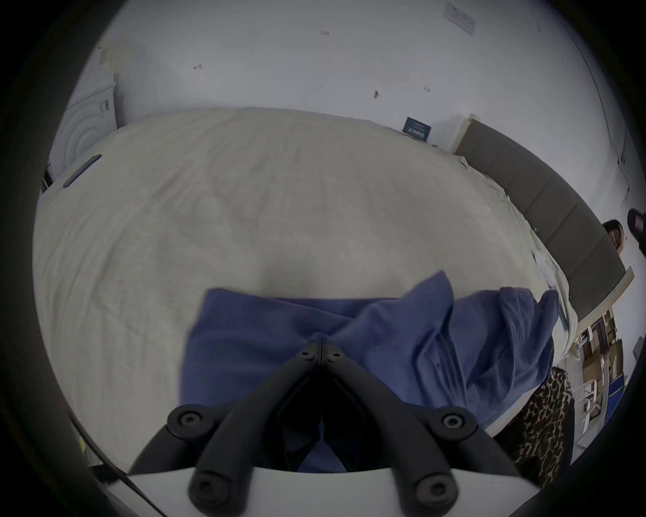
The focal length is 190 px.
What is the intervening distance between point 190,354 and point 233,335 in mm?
37

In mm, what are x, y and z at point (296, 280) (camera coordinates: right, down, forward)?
(-24, 19, 166)

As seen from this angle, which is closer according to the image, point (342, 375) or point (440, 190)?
point (342, 375)

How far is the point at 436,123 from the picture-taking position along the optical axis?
842mm

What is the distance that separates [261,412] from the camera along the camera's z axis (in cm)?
4.8

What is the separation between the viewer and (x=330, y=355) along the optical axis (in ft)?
0.29

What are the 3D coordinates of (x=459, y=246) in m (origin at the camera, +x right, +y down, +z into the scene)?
(0.224, -0.020, 0.264)

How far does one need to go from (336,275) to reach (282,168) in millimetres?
203

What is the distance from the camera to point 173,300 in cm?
12.4

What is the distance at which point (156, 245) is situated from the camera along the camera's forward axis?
147mm

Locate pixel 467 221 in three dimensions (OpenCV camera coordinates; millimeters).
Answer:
(306, -79, 327)

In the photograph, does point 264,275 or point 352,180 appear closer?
point 264,275

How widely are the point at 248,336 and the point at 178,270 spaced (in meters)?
0.09

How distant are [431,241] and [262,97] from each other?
3.497 feet

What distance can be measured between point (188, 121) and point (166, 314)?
0.71 meters

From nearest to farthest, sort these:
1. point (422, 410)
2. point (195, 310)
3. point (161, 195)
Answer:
point (422, 410) → point (195, 310) → point (161, 195)

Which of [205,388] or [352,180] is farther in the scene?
[352,180]

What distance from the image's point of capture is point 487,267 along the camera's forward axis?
253mm

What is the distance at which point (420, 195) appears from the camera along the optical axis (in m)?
0.33

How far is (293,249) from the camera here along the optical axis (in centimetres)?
18.6

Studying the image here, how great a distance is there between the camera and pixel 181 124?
408mm

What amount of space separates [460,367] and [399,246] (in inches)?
6.17

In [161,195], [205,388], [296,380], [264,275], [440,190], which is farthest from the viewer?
[440,190]
